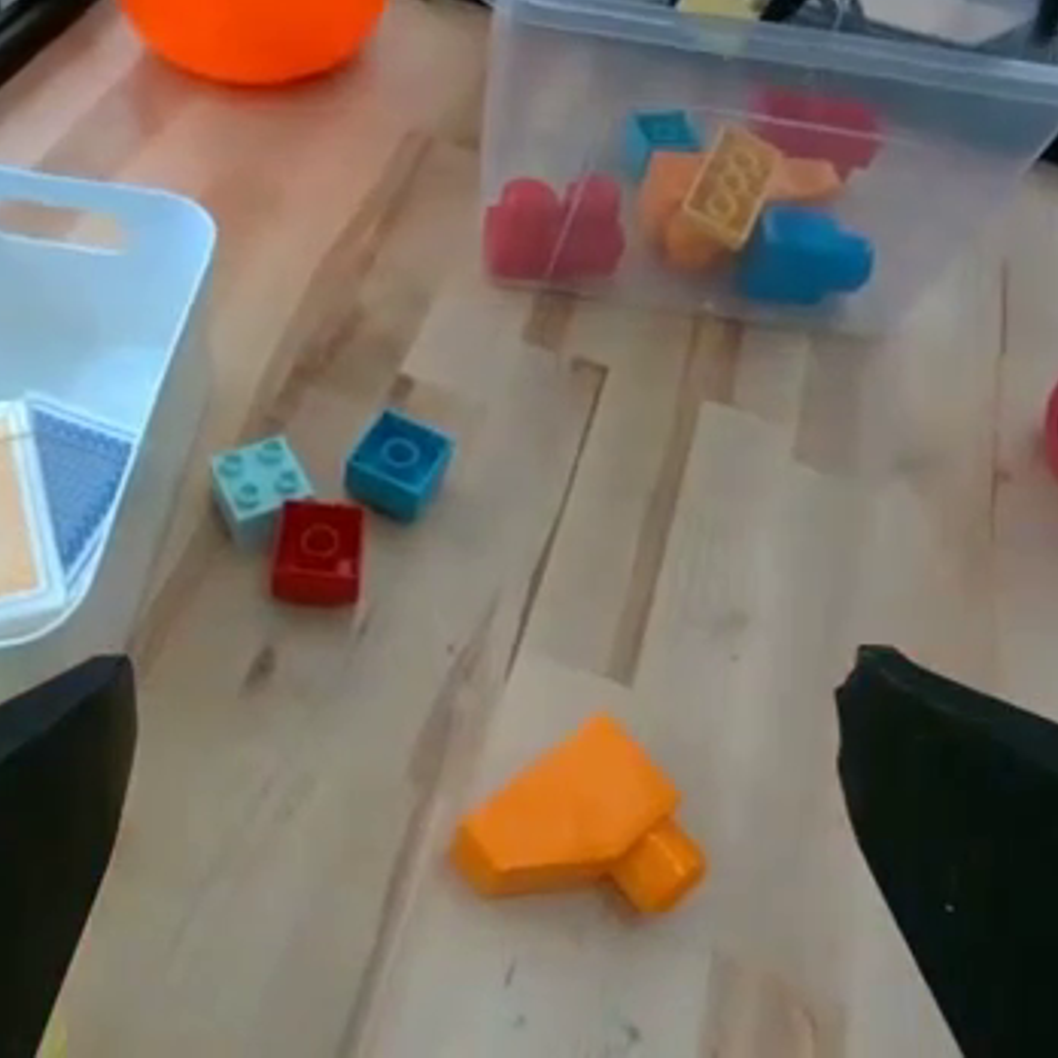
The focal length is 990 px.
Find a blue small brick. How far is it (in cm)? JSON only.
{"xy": [399, 460], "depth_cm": 38.8}
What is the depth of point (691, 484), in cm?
41.6
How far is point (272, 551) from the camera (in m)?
0.379
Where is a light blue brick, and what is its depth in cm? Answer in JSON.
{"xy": [658, 129], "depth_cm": 40.1}
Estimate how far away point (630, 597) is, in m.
0.382
